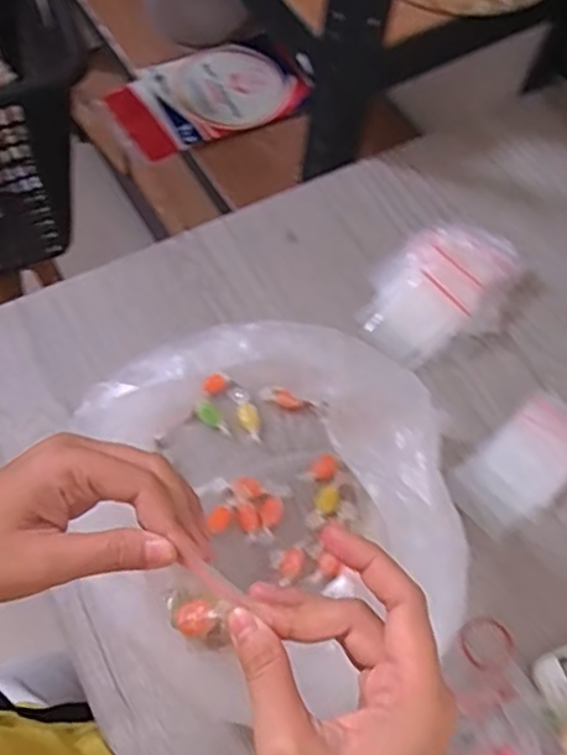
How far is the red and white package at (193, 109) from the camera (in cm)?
106.4
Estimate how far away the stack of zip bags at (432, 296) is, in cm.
57.0
